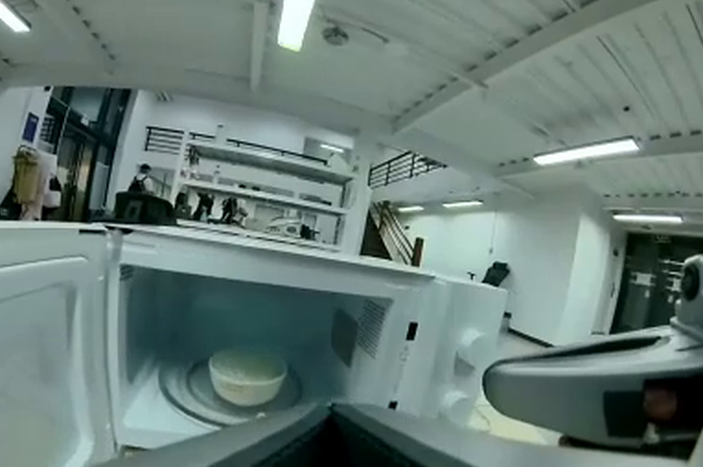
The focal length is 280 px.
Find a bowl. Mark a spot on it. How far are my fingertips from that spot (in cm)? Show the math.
Where the fingertips would meet: pixel (347, 397), depth ~ 11.0 cm
Bowl: pixel (249, 377), depth ~ 31.8 cm
Forward = object depth - fingertip depth = 31.8 - 11.0 = 20.8 cm
Right of the fingertips ~ -10.4 cm
Down from the fingertips ~ 7.8 cm
Distance = sqrt(forward**2 + right**2 + down**2) = sqrt(20.8**2 + (-10.4)**2 + 7.8**2) = 24.5 cm
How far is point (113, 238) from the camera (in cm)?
21.1
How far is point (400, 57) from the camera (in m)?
2.289
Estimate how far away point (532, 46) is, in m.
1.501
